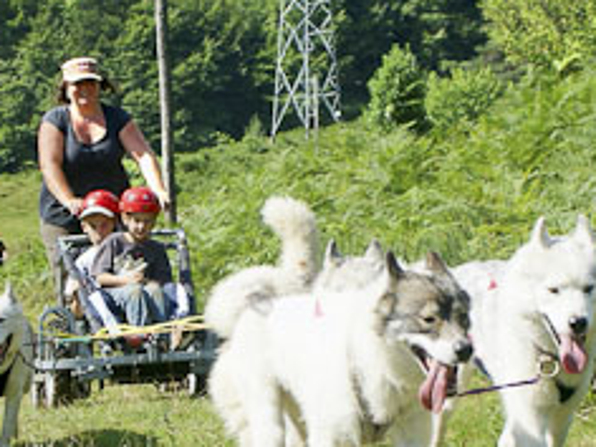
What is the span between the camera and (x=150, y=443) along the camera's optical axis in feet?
28.3

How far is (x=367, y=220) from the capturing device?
12.9 meters

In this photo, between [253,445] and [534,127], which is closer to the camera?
[253,445]

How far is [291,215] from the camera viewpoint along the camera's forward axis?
710 centimetres

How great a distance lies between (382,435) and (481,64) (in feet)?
237

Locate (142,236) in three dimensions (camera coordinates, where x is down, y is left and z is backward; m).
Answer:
(0.10, 1.24, -9.33)

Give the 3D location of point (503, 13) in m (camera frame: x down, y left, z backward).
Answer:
(-13.05, -12.77, -74.68)

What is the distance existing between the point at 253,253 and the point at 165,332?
6.24 metres

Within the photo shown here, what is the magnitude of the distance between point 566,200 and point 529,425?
391cm

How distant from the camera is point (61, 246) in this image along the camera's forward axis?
970 centimetres

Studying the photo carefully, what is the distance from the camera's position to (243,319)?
6.09m

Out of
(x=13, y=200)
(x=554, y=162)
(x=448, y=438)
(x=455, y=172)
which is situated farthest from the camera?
(x=13, y=200)

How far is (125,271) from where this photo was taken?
915cm

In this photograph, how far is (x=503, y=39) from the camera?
237 feet

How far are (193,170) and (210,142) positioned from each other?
160 ft

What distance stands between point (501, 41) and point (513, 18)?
2033 mm

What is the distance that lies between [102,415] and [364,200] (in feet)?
15.4

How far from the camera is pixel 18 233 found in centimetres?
3983

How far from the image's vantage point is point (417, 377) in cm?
513

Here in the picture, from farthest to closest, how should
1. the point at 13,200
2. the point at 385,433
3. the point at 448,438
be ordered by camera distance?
1. the point at 13,200
2. the point at 448,438
3. the point at 385,433

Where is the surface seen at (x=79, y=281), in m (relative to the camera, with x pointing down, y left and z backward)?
(0.46, 1.72, -9.22)

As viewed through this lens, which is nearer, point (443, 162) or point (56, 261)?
point (56, 261)
